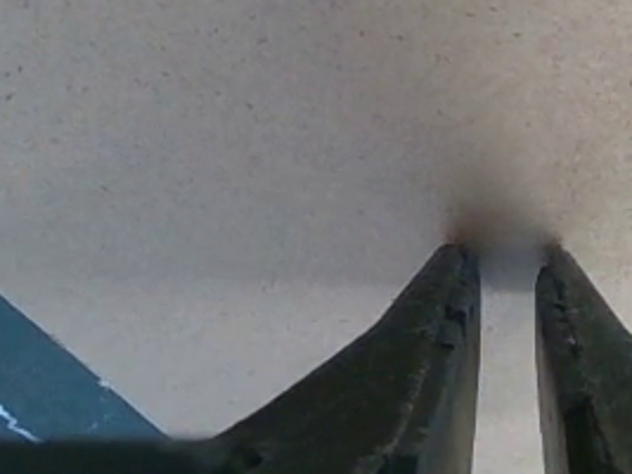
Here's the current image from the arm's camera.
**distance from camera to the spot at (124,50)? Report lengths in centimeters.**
The z-distance from the camera to the spot at (124,50) is 13.2 cm.

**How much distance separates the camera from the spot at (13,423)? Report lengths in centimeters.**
In this image, the depth of the spot at (13,423) is roughly 19.1 cm.

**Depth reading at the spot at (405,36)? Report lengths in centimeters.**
The spot at (405,36) has a depth from the camera of 12.4 cm.

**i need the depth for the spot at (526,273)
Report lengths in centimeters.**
In this image, the depth of the spot at (526,273) is roughly 15.1 cm.

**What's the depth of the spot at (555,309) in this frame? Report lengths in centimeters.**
The camera sees the spot at (555,309) at a depth of 11.4 cm.

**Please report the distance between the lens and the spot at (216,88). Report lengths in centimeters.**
The spot at (216,88) has a depth from the camera of 13.4 cm.

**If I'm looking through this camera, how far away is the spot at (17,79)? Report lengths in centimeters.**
The camera sees the spot at (17,79) at a depth of 13.8 cm.

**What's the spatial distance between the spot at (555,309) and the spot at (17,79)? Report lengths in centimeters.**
Between the spot at (555,309) and the spot at (17,79), the distance is 7.4 cm.

